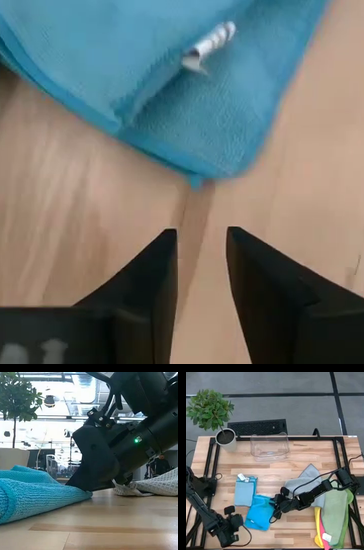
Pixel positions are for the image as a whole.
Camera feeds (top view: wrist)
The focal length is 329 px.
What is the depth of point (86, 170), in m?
0.151
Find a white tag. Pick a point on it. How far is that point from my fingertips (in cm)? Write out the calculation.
Where the fingertips would meet: at (200, 242), depth ≈ 11.0 cm
White tag: at (209, 42), depth ≈ 13.8 cm
Forward = object depth - fingertip depth = 13.8 - 11.0 = 2.8 cm
Right of the fingertips ≈ 0.7 cm
Down from the fingertips ≈ -7.9 cm
Straight-line distance = √(forward² + right² + down²) = √(2.8² + 0.7² + (-7.9)²) = 8.4 cm
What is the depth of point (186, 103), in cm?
14.6
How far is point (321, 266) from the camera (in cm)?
14.8
